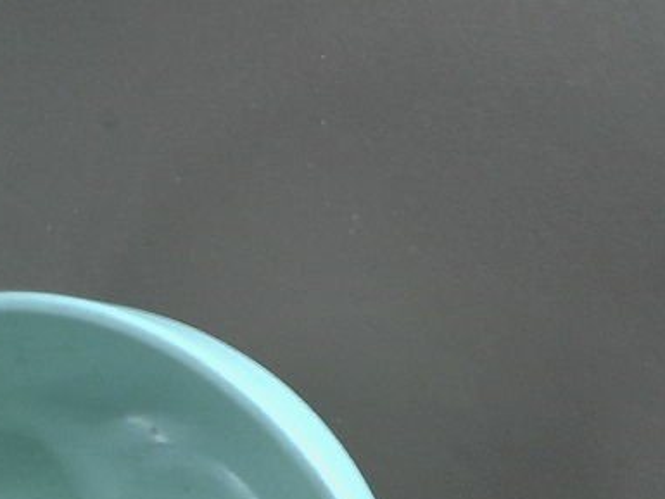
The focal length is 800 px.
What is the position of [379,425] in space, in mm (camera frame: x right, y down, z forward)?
(11, 41, 188)

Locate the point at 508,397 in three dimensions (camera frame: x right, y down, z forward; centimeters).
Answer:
(4.0, 3.3, 18.2)

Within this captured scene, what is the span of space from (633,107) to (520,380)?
65mm

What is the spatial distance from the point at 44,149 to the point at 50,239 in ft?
0.075

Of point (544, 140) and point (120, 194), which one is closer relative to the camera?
point (544, 140)

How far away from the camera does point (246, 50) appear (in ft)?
0.624

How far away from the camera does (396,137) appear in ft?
0.604

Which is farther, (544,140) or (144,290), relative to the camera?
(144,290)

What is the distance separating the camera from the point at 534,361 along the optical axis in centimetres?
18.0

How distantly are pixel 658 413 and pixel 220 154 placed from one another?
0.380 feet

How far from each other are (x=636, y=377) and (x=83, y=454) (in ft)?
0.419

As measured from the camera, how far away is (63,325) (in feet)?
0.587

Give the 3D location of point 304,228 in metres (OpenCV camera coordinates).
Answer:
(-0.007, -0.005, 0.190)

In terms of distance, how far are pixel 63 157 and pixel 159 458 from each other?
7.8 cm

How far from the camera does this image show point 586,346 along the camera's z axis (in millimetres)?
178

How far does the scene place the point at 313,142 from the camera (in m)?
0.188

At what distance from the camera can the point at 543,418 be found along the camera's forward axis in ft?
0.592

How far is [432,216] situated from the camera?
0.601 ft

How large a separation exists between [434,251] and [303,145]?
1.56 inches

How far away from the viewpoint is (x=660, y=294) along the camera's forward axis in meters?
0.174
